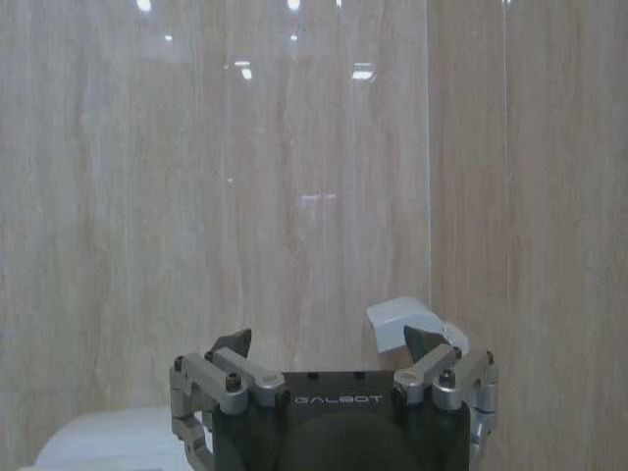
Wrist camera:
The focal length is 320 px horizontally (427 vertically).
Query: Estimate depth: the spot at [268, 119].
(a) 37.8 centimeters (b) 182.3 centimeters (c) 63.8 centimeters (d) 107.9 centimeters
Result: (c)
Query: I want the one farther from the camera, the spot at [536, 94] or the spot at [499, 289].
(a) the spot at [536, 94] (b) the spot at [499, 289]
Result: (b)
Query: If I'm looking through this camera, how far away is the spot at [415, 84]?
(a) 13.9 centimeters (b) 64.6 centimeters (c) 29.9 centimeters (d) 6.4 centimeters
Result: (b)
Query: Estimate depth: the spot at [331, 195].
(a) 382.4 centimeters (b) 115.6 centimeters (c) 210.2 centimeters (d) 63.5 centimeters
Result: (d)
Query: Need depth of the spot at [219, 27] from the camera.
(a) 299.9 centimeters (b) 63.8 centimeters (c) 29.4 centimeters (d) 138.3 centimeters
Result: (b)
Query: From the camera, how far is the spot at [219, 296]?
(a) 62.8 centimeters (b) 37.7 centimeters
Result: (a)
Query: I want to know how far the spot at [331, 195] is from the spot at [536, 94].
(a) 145.7 centimeters (b) 35.7 centimeters (c) 294.5 centimeters (d) 72.1 centimeters
Result: (b)
